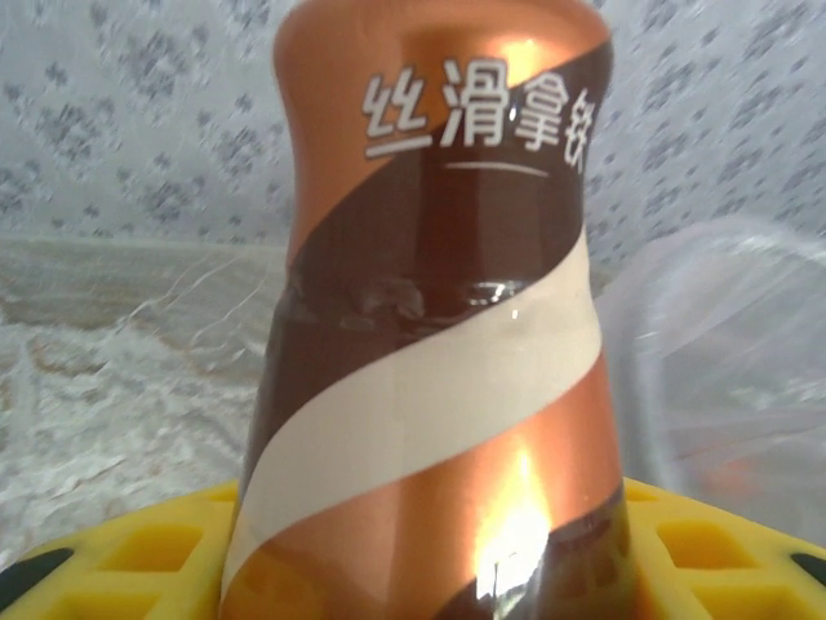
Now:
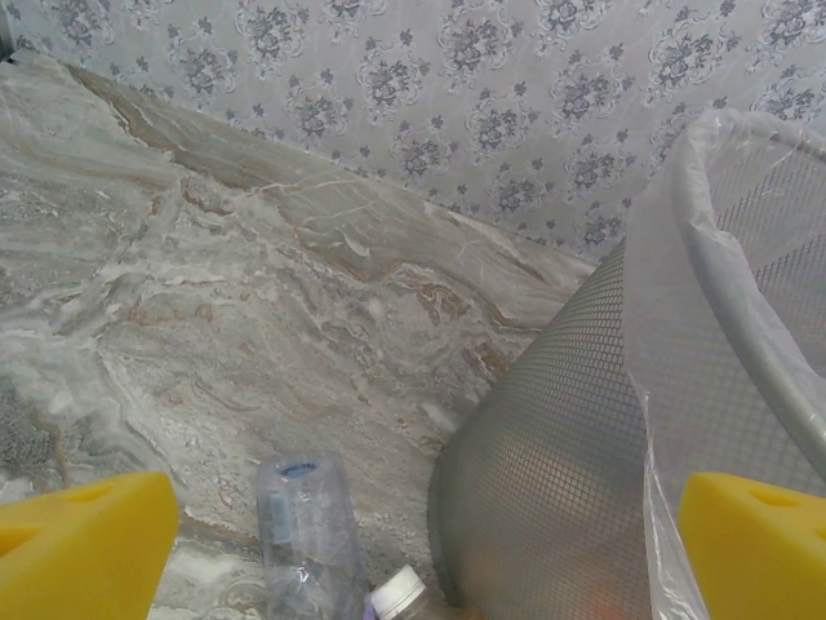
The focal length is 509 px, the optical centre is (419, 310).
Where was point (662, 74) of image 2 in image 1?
hidden
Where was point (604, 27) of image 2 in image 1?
hidden
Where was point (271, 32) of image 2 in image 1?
[72, 133]
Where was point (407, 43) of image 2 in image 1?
[247, 108]
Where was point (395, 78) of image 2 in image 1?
[246, 145]
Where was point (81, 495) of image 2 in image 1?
on the gripper
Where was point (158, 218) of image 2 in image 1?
[15, 412]
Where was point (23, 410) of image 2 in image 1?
out of view
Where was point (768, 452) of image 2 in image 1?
out of view
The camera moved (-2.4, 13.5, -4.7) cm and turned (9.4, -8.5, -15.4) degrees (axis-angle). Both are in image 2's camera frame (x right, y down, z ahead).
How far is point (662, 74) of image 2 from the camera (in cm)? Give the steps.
Same point in image 1: hidden, so can't triangulate
Depth ≈ 45.4 cm
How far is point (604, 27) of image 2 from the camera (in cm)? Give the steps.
Same point in image 1: hidden, so can't triangulate
Depth ≈ 43.0 cm
